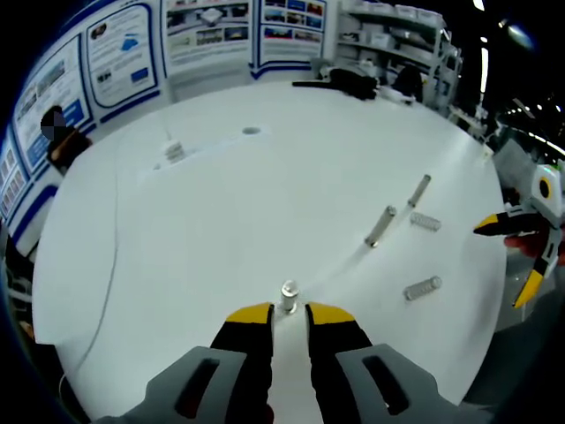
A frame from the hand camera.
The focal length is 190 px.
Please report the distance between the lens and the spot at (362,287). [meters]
0.169 meters

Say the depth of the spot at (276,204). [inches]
9.4 inches

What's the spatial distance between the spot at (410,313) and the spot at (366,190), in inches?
7.3 inches

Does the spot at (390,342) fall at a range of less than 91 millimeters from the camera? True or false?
false

